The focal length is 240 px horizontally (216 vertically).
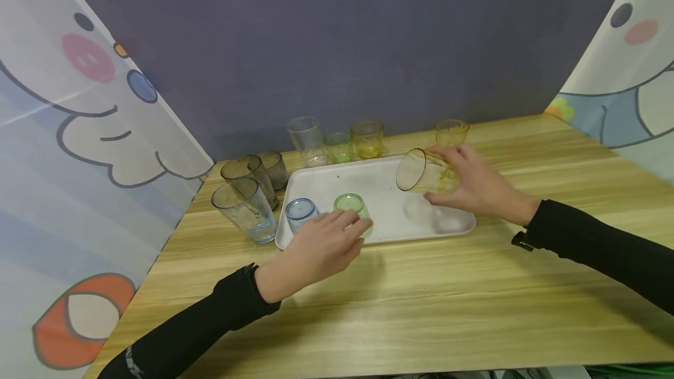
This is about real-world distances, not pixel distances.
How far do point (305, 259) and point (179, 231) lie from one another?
0.432m

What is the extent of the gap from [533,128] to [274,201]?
0.692m

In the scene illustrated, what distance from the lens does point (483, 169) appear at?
0.348 metres

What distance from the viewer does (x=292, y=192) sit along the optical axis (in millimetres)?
573

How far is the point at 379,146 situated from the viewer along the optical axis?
2.020ft

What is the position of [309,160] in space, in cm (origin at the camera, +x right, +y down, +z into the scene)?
(-8.0, -8.6, 63.7)

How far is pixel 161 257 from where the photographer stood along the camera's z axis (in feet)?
1.642

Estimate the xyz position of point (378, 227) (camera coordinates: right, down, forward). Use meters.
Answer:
(0.076, 0.081, 0.460)

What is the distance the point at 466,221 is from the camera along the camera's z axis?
437 millimetres

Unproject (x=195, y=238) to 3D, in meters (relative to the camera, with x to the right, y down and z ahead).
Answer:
(-0.319, 0.122, 0.527)

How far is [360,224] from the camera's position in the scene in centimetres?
31.3

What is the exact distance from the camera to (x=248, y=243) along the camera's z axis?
491 millimetres

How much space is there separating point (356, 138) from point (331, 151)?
7.3 centimetres

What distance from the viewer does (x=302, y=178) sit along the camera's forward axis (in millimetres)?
609

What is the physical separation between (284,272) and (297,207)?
7.03 inches

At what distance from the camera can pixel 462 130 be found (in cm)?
55.4

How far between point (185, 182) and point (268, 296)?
0.492 metres

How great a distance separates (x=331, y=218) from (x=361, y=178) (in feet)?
0.884
